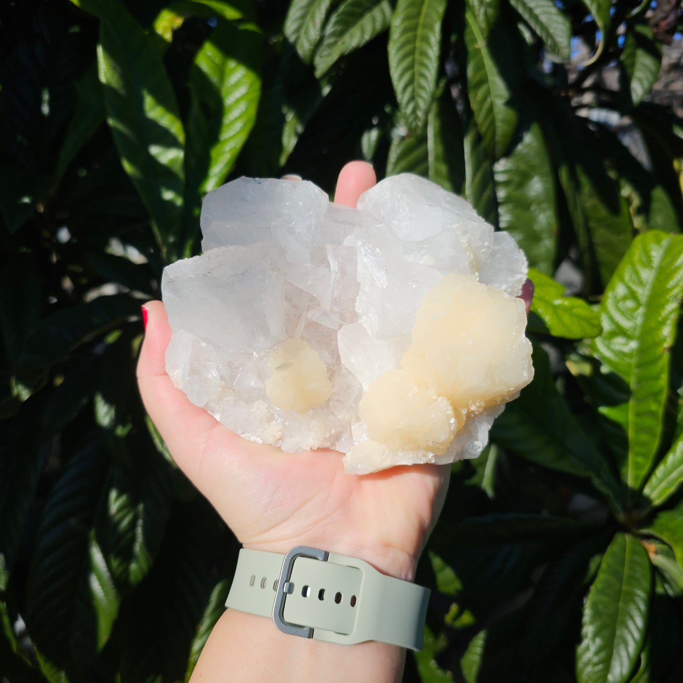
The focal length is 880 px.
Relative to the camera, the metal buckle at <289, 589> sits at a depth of 0.26 metres.
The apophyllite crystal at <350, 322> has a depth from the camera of 0.29 metres.
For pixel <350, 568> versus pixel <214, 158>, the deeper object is pixel <214, 158>.
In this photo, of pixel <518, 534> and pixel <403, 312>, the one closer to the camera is pixel <403, 312>.
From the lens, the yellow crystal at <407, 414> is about 0.26 metres away.
